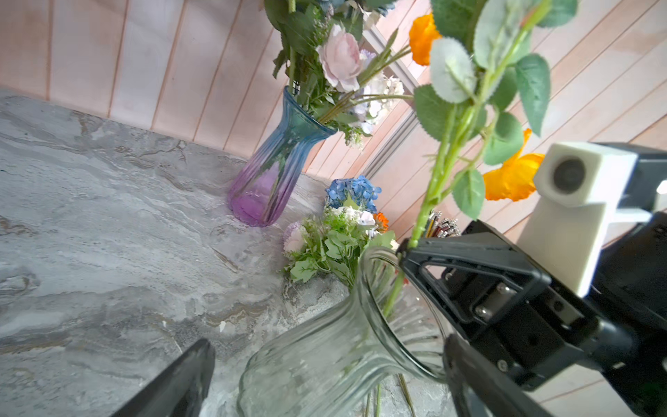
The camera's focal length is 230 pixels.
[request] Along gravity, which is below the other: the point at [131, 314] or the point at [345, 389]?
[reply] the point at [131, 314]
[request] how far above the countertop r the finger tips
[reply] 217 millimetres
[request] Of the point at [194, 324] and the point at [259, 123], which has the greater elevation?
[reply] the point at [259, 123]
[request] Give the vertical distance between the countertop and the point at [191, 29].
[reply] 173 millimetres
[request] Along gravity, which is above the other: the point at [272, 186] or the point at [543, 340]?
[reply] the point at [543, 340]
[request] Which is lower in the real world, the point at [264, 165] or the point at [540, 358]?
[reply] the point at [264, 165]
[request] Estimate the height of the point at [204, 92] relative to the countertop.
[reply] 88 millimetres
